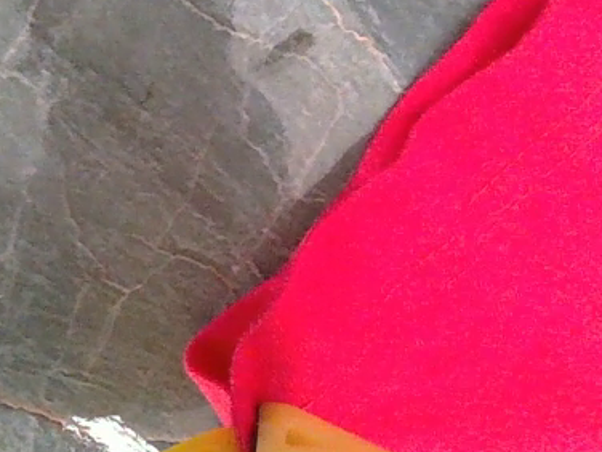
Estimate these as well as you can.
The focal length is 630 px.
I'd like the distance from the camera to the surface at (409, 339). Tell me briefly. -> The surface at (409, 339) sits about 10.7 centimetres away.
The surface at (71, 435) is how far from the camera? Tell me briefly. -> The depth is 10.2 centimetres.
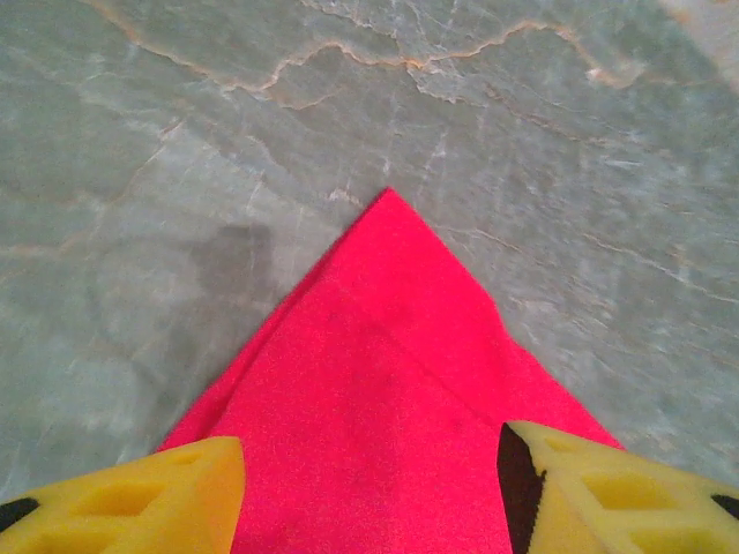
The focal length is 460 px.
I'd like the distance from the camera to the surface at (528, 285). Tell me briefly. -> The surface at (528, 285) sits about 21.8 centimetres away.
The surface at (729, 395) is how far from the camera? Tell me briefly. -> The depth is 25.7 centimetres.
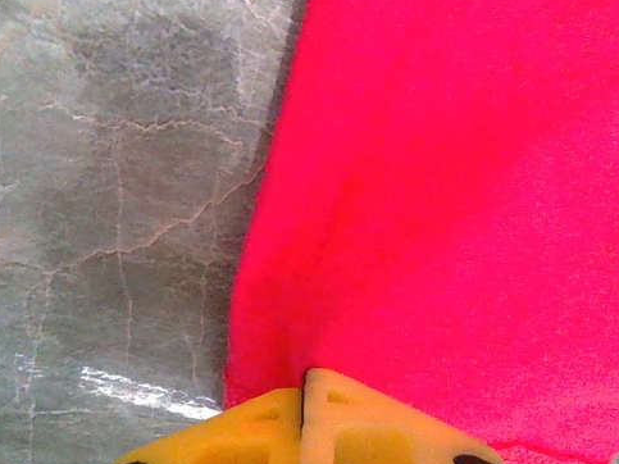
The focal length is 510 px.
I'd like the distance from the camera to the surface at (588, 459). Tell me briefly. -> The surface at (588, 459) sits about 15.5 centimetres away.
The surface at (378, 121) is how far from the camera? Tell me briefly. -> The depth is 11.1 centimetres.
